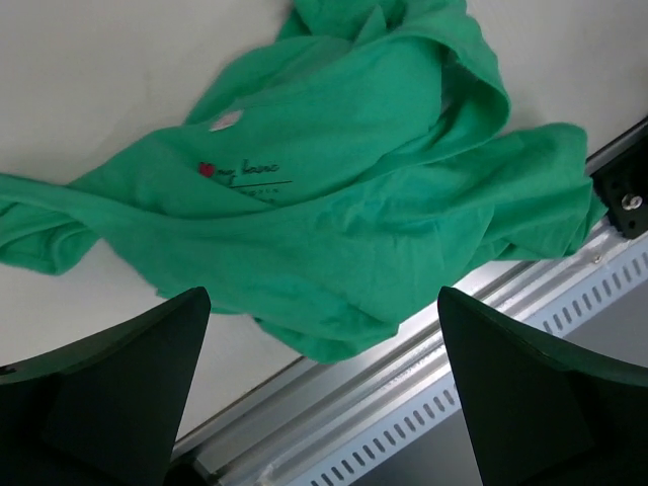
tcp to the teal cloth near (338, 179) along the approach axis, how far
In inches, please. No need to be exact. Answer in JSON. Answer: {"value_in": 4}
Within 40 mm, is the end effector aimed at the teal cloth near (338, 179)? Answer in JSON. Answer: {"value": true}
